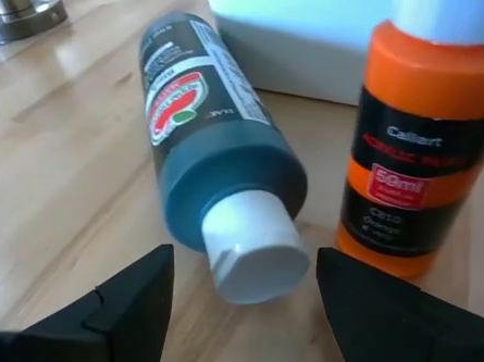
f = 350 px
Give the up/down error between the gripper's forward axis and the white cap near <256, 249>, measured in the wrist camera view. Report lengths in inches.

Up 0.5 inches.

Which direction, left or right, aligns the end effector with the orange bottle near <456, 50>?

Right.

lateral offset of the dark bottle near <231, 173> from the gripper fingers in inches?

Left 0.2 inches.

